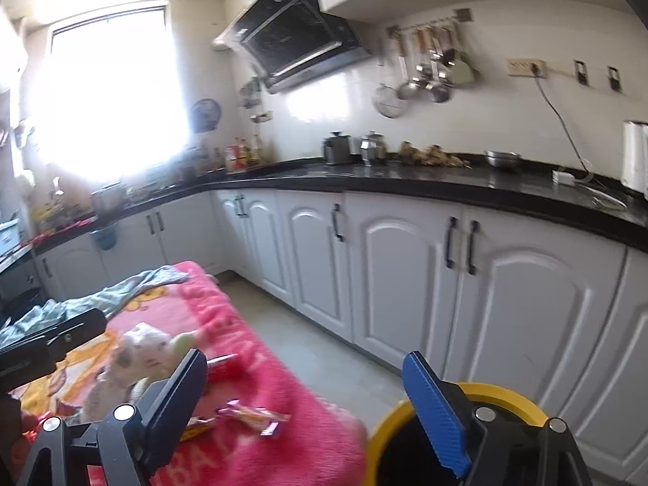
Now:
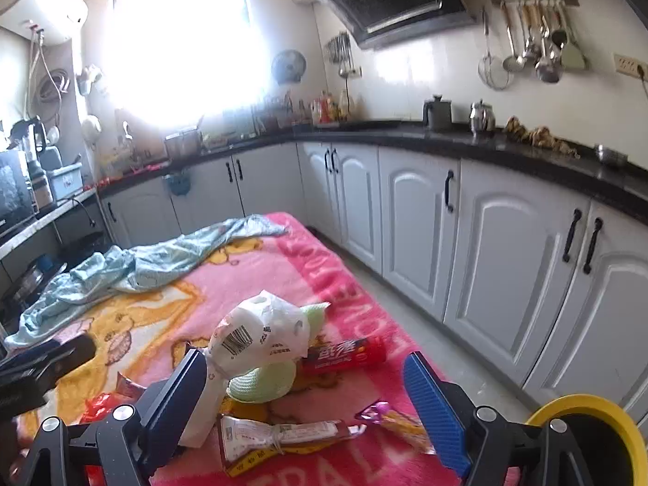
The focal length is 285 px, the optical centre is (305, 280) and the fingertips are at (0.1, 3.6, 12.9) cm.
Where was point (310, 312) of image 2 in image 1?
[181, 337]
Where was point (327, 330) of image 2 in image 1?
[207, 352]
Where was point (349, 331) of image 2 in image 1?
[223, 352]
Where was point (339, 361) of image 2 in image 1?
[209, 373]
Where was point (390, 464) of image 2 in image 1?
[241, 445]
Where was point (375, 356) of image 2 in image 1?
[234, 368]
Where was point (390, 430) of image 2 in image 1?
[241, 420]
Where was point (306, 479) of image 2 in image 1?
[182, 460]
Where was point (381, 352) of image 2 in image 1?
[240, 365]
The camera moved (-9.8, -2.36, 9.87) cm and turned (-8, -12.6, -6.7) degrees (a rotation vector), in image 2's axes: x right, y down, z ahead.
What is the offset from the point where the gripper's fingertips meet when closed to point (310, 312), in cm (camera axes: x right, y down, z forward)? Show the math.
In image 1: (181, 337)
Lens distortion: too large to triangulate
Depth ≈ 30.6 cm
Right of the camera = (x − centre x) × depth ÷ focal length = (310 − 305) × 30.6 ÷ 285 = 0.5 cm
Down from the camera = (y − centre y) × depth ÷ focal length = (312 − 280) × 30.6 ÷ 285 = 3.4 cm
Offset = (right, down, depth) − fingertips = (0.5, 3.4, 30.6) − (0.1, 3.6, 12.9) = (0.4, -0.2, 17.7) cm
Between the fingers? no
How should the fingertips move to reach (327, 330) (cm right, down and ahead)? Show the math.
In image 1: (207, 352)
Lens distortion: too large to triangulate
Depth ≈ 36.7 cm
Right of the camera = (x − centre x) × depth ÷ focal length = (327 − 305) × 36.7 ÷ 285 = 2.8 cm
Down from the camera = (y − centre y) × depth ÷ focal length = (330 − 280) × 36.7 ÷ 285 = 6.4 cm
Offset = (right, down, depth) − fingertips = (2.8, 6.4, 36.7) − (0.1, 3.6, 12.9) = (2.7, 2.8, 23.8) cm
Between the fingers? no
